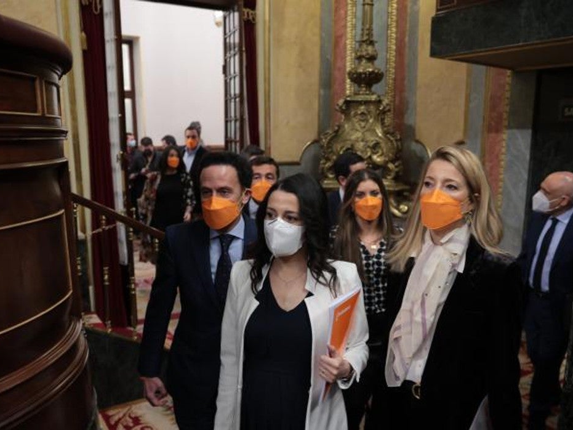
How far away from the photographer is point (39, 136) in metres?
1.79

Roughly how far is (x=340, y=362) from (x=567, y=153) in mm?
3608

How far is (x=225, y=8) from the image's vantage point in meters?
6.68

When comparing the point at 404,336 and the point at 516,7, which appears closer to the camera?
the point at 404,336

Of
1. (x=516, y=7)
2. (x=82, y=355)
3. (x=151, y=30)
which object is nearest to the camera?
(x=82, y=355)

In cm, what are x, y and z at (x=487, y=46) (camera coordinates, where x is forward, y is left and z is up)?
(350, -140, 117)

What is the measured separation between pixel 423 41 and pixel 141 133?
7.40 m

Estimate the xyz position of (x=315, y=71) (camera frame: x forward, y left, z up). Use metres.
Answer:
(6.59, -0.38, 1.84)

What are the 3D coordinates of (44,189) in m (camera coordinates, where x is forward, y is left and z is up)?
(1.89, 0.86, 0.09)

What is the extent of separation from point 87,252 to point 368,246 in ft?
10.9

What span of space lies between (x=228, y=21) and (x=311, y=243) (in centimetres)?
584

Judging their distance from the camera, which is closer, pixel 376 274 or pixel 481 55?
pixel 376 274

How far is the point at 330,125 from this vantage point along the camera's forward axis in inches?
266

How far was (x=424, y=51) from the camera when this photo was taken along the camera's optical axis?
5.47 meters

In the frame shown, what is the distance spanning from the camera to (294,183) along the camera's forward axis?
1731 mm

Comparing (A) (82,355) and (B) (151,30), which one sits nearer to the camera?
(A) (82,355)

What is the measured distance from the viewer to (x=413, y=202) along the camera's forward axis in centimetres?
198

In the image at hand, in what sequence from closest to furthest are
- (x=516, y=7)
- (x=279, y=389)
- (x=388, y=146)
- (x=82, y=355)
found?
1. (x=279, y=389)
2. (x=82, y=355)
3. (x=516, y=7)
4. (x=388, y=146)

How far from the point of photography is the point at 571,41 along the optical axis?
122 inches

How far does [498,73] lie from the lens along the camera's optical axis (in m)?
4.58

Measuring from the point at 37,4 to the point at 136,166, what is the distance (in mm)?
3339

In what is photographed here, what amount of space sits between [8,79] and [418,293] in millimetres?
1518

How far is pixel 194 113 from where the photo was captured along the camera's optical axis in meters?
11.8
